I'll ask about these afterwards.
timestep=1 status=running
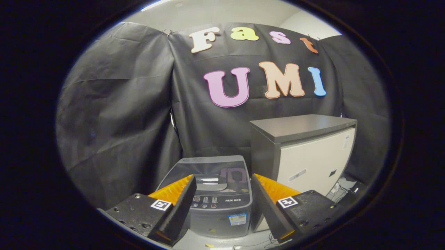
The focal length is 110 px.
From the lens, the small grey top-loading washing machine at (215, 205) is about 292 millimeters away.
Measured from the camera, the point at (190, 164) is 585 millimeters away.
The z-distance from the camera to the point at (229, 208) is 271 millimeters.
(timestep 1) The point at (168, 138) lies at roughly 644 millimeters from the camera.
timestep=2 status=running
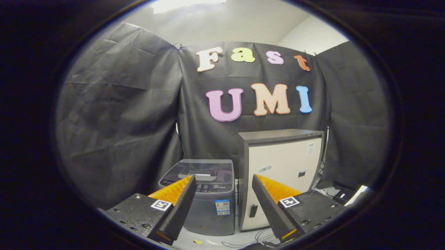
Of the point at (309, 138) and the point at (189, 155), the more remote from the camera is the point at (189, 155).
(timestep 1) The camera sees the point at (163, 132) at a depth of 610 millimeters.
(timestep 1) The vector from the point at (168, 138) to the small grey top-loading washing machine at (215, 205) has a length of 523 millimeters.
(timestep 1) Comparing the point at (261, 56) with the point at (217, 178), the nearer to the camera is the point at (217, 178).
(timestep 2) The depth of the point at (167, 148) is 731 millimeters.
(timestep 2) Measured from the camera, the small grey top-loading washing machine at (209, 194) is 387 millimeters away.
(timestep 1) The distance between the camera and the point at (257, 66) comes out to 576 millimeters.
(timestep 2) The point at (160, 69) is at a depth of 627 millimeters.
